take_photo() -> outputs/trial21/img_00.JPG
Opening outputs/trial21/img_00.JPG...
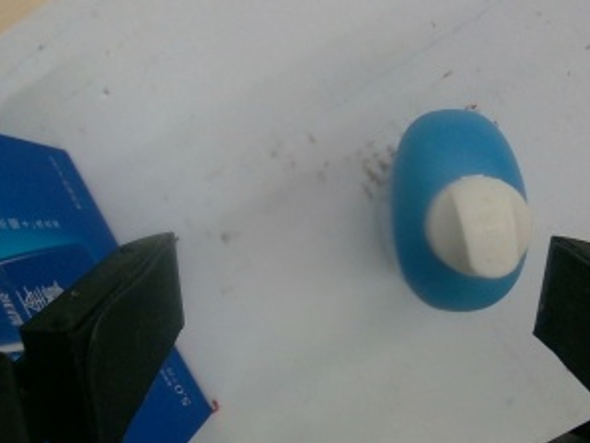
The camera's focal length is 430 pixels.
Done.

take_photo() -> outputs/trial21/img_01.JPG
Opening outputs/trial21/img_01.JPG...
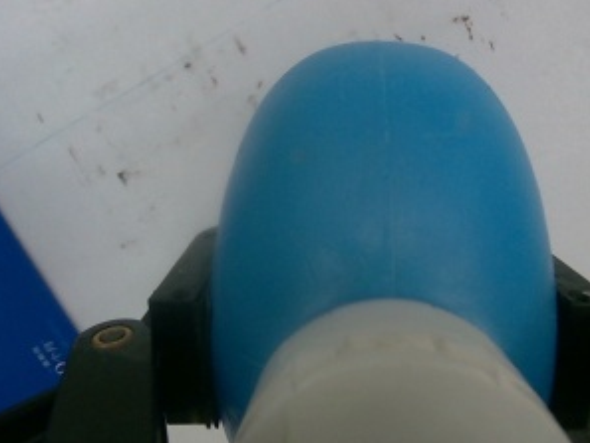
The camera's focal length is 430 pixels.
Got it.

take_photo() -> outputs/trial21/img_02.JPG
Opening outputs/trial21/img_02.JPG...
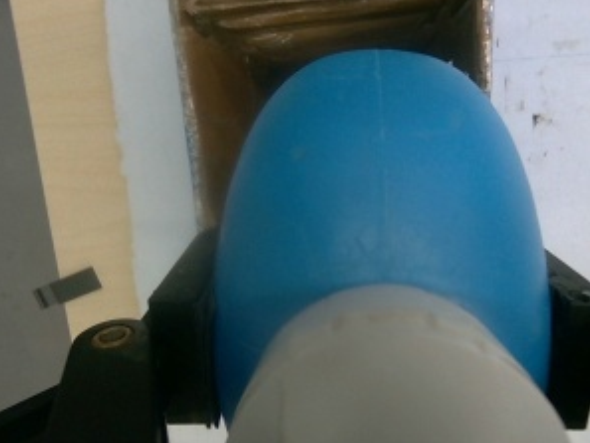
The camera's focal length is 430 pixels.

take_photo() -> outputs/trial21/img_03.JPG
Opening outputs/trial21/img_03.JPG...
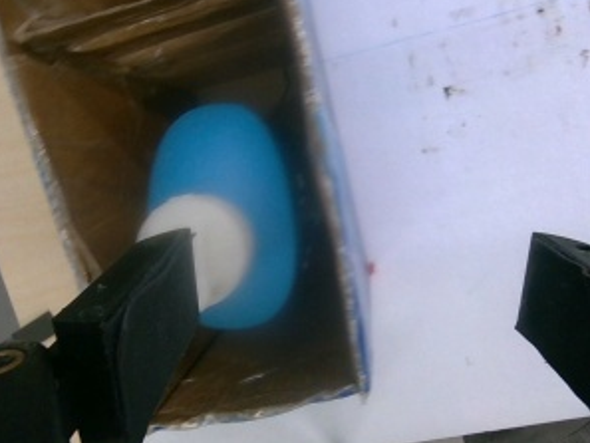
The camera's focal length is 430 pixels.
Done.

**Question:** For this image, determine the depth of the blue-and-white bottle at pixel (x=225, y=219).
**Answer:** 12.9 cm.

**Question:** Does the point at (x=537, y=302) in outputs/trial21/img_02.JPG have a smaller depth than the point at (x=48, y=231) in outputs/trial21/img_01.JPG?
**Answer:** Yes.

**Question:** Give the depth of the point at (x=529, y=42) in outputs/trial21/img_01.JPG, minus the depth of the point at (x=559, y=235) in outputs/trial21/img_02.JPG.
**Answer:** -6.7 cm.

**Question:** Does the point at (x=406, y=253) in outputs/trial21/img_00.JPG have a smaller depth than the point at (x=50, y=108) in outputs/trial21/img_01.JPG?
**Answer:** Yes.

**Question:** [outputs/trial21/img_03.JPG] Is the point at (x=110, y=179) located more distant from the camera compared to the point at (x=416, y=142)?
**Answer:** No.

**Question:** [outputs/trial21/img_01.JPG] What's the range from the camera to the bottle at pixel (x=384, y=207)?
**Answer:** 7.2 cm.

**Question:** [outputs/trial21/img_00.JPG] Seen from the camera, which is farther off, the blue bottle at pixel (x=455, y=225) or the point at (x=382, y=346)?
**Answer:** The point at (x=382, y=346).

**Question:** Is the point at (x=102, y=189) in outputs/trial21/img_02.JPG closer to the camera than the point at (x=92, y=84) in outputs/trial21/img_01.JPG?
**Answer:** No.

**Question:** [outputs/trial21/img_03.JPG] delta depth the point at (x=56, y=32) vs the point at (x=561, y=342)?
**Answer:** 8.1 cm.

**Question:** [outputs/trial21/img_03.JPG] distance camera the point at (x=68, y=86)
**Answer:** 17.9 cm.

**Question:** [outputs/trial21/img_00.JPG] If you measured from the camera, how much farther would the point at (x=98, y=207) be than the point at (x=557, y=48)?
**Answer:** 5.0 cm.

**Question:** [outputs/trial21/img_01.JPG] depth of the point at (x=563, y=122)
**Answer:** 23.8 cm.

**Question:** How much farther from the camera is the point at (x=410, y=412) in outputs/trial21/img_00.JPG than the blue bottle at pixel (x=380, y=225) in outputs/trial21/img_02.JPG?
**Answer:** 25.4 cm.

